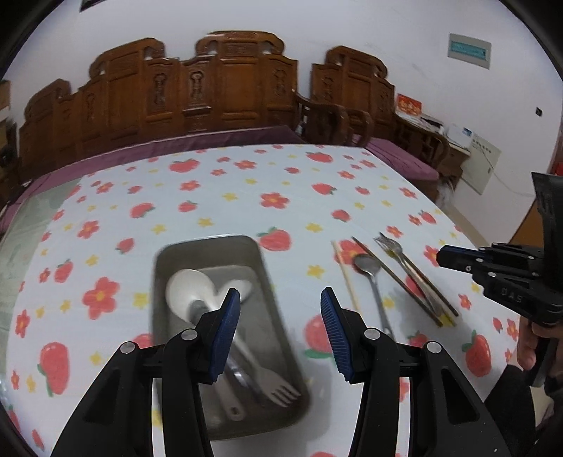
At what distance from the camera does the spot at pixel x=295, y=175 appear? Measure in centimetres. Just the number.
49.3
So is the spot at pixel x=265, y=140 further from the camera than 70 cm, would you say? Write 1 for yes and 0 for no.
1
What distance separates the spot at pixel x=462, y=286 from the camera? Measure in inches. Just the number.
11.4
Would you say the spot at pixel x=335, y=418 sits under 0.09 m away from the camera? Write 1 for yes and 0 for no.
0
